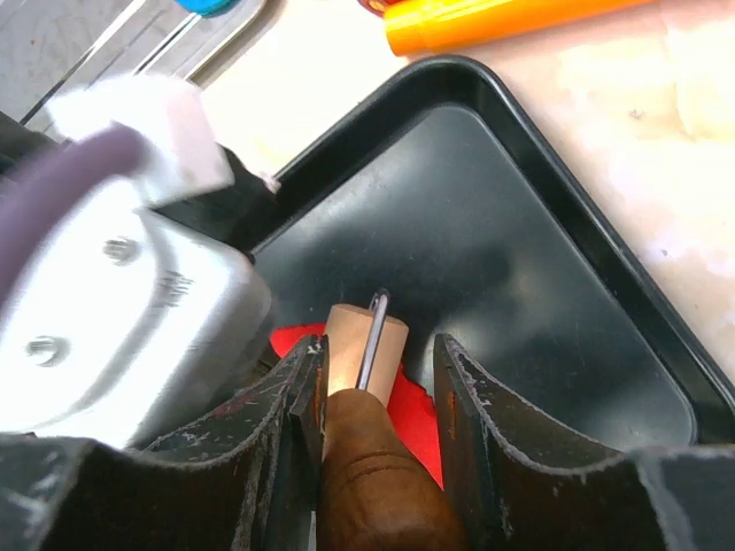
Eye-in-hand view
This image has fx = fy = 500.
Which is nearer to us in this shot, the point at (618, 110) or the point at (90, 37)?
The point at (618, 110).
When you look at this picture and think about how far things are from the camera, which would you say is nearer, the point at (667, 217) or the point at (199, 207)?
The point at (199, 207).
Give me the depth of the point at (713, 163).
About 8.3 inches.
Is the camera more than 10 inches away from the point at (217, 51)?
Yes.
Estimate, in the real 3D scene, the distance from the point at (221, 136) to the point at (667, 217).
About 10.2 inches.
Let me know the depth of the point at (221, 136).
About 12.6 inches.
